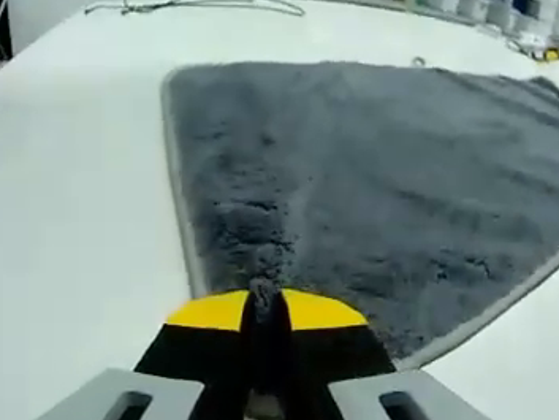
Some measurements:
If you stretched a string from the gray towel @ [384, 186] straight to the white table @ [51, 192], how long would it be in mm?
199
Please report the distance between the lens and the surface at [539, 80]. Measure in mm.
528
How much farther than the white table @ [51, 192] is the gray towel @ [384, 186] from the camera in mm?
37
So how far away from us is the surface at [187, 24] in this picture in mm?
516
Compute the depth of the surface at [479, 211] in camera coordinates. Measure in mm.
189
